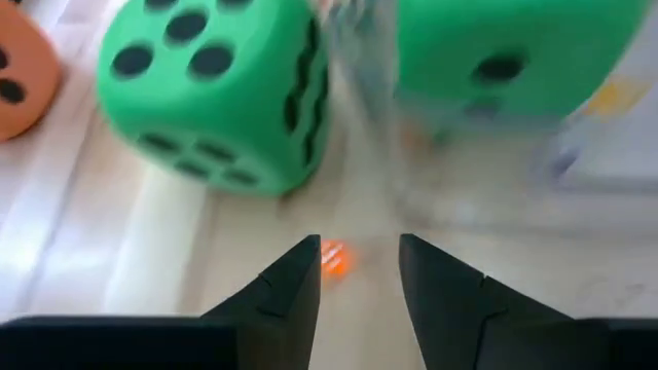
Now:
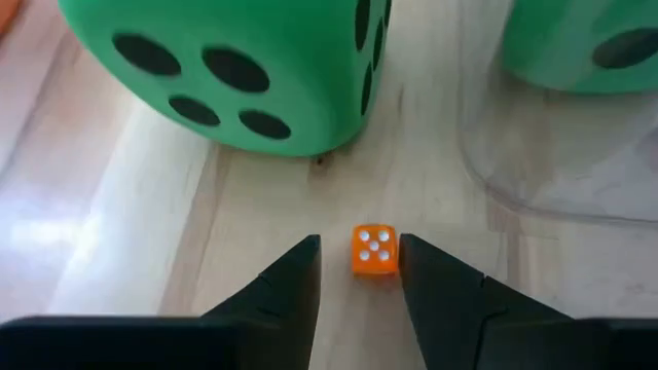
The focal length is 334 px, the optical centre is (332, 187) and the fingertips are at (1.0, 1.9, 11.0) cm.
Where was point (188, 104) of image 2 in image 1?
[188, 168]
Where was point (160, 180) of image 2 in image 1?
[172, 216]
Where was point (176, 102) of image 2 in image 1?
[179, 167]
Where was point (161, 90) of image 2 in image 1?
[171, 161]
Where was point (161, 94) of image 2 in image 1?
[171, 163]
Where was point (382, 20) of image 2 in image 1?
[319, 103]
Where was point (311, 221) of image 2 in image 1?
[282, 239]
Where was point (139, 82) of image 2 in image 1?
[156, 157]
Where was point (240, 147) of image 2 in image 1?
[226, 190]
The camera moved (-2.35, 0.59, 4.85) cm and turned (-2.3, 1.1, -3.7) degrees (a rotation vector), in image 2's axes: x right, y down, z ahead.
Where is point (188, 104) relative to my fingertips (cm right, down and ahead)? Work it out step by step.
In image 1: (188, 168)
Lens distortion: small
Without the rotation = (188, 168) rotated by (2.3, -1.1, 3.7) degrees = (182, 145)
Parallax in y = 145 − 104 = 41 px
Pixels from centre = 145 − 187 = -42 px
Depth = (focal length × move down − pixels from centre × move ahead) / parallax = (334 × 0.59 − (-42) × 4.85) / 41 = (197.06 − (-203.7)) / 41 = 400.76 / 41 = 9.8 cm
Right of the camera = (x − centre x) × depth / focal length = (188 − 332) × 9.8 / 334 = -4.2 cm
Down from the camera = (y − centre y) × depth / focal length = (104 − 187) × 9.8 / 334 = -2.4 cm
From the fingertips = (right, down, depth) − fingertips = (-4.2, -2.4, 9.8) − (1.0, 1.9, 11.0) = (-5.2, -4.3, -1.2) cm
Would the fingertips close on that exact spot? no
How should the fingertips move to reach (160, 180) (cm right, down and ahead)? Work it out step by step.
In image 1: (172, 216)
Lens distortion: small
Without the rotation = (172, 216) rotated by (2.3, -1.1, 3.7) degrees = (163, 192)
Parallax in y = 192 − 180 = 12 px
Pixels from centre = 192 − 187 = 5 px
Depth = (focal length × move down − pixels from centre × move ahead) / parallax = (334 × 0.59 − 5 × 4.85) / 12 = (197.06 − 24.25) / 12 = 172.81 / 12 = 14.4 cm
Right of the camera = (x − centre x) × depth / focal length = (160 − 332) × 14.4 / 334 = -7.4 cm
Down from the camera = (y − centre y) × depth / focal length = (180 − 187) × 14.4 / 334 = -0.3 cm
From the fingertips = (right, down, depth) − fingertips = (-7.4, -0.3, 14.4) − (1.0, 1.9, 11.0) = (-8.4, -2.2, 3.4) cm
Would the fingertips close on that exact spot? no
